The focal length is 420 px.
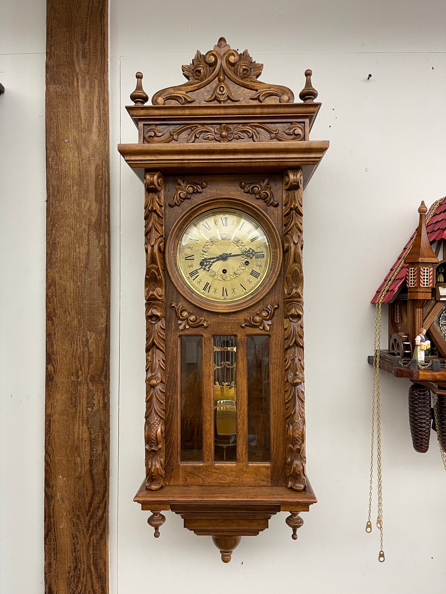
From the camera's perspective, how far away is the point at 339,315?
4.84ft

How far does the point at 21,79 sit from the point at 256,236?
1.06 meters

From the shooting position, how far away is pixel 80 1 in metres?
1.49

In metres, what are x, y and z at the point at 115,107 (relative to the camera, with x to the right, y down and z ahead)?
(-0.38, -0.68, 1.50)

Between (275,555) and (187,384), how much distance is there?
74 centimetres

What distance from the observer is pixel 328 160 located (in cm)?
149

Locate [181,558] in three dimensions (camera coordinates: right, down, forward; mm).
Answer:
(-145, 908, 1459)

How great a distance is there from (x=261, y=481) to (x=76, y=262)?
0.94 m

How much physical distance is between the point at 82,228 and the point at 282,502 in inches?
42.5

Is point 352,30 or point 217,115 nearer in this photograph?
point 217,115

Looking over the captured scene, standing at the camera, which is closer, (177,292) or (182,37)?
(177,292)

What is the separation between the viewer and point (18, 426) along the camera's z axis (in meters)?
1.49

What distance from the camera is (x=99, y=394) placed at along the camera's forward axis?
1447 mm

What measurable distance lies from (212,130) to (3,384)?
1.13 m

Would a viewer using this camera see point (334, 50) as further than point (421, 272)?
Yes

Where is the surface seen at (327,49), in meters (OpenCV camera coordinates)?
(0.37, -0.88, 1.49)

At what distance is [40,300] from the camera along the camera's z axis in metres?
1.50

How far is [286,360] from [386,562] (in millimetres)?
868

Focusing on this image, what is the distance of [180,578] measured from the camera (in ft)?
4.77

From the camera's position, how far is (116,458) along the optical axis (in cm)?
147

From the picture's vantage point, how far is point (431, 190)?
4.87ft
